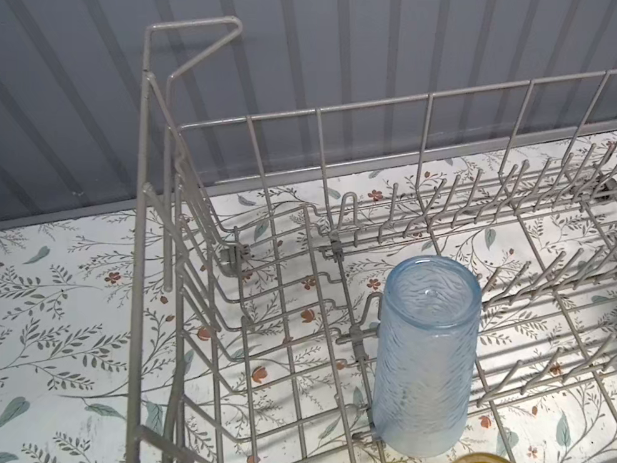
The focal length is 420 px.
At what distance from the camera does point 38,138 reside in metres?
0.534

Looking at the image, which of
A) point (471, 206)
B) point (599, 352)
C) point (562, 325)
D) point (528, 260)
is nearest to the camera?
point (599, 352)

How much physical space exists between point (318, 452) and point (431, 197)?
1.055 feet

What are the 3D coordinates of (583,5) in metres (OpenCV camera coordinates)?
(0.336, -0.259, 0.475)

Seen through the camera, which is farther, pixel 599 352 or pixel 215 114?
pixel 215 114

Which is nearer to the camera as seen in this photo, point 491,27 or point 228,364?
point 228,364

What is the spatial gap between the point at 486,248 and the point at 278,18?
0.328m

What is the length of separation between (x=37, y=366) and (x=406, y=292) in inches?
15.29

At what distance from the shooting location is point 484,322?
430 millimetres

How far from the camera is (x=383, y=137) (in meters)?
0.591

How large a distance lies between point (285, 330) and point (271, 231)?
0.417 feet

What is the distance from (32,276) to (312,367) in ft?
1.071

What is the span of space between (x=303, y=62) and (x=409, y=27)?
12.4 cm

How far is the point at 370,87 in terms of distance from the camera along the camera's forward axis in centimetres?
53.1

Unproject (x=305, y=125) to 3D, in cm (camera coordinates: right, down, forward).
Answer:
(0.2, -12.4, 56.3)

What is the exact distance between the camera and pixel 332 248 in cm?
49.0

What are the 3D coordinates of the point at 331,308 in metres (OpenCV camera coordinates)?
(0.028, 0.080, 0.460)

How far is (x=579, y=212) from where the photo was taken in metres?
0.498

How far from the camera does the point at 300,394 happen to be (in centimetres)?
41.3

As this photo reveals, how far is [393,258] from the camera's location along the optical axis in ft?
1.609

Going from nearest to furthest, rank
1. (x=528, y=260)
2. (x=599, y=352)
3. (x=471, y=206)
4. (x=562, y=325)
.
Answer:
1. (x=599, y=352)
2. (x=562, y=325)
3. (x=528, y=260)
4. (x=471, y=206)

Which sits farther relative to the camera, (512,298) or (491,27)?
(491,27)

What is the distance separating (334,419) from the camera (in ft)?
1.292
